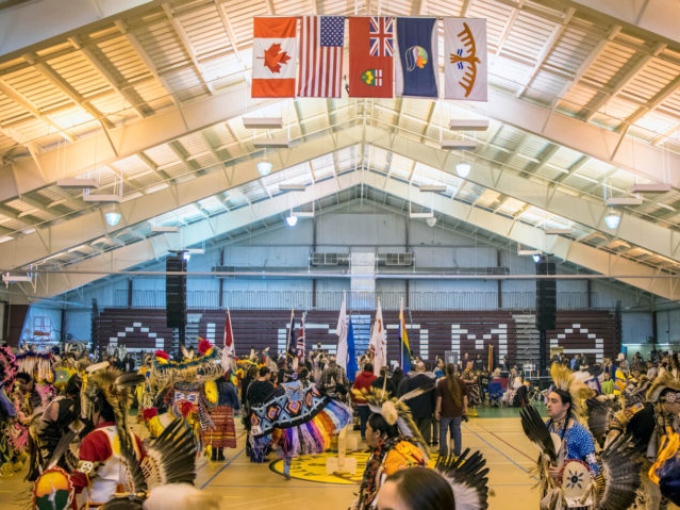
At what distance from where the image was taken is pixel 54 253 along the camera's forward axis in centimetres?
1937

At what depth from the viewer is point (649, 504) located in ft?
15.1

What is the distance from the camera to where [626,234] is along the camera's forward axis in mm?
18764

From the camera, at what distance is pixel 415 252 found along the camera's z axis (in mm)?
28206

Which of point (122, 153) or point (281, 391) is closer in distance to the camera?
point (281, 391)

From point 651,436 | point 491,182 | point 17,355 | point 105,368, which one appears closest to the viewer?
point 105,368

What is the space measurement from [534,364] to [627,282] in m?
4.40

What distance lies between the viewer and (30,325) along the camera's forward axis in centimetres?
2584

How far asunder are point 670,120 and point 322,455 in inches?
330

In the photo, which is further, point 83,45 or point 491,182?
point 491,182

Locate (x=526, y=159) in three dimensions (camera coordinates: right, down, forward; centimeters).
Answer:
(463, -238, 1775)

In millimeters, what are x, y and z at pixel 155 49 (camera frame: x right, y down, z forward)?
(-2984, -3333, 11806)

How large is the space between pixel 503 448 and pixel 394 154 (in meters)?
12.0

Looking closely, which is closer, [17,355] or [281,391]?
[281,391]

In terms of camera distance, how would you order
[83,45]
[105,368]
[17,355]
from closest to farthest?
1. [105,368]
2. [83,45]
3. [17,355]

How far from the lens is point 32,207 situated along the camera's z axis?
17.8 m

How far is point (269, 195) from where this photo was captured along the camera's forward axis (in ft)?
80.8

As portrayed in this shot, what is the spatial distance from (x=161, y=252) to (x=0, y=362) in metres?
16.2

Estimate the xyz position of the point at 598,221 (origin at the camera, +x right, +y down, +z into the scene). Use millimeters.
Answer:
(6754, -862, 18575)

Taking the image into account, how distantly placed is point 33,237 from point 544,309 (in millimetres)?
13941

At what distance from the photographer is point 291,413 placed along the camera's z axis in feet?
30.2

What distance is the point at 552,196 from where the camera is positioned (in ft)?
61.4

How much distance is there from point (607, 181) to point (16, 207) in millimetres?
14201
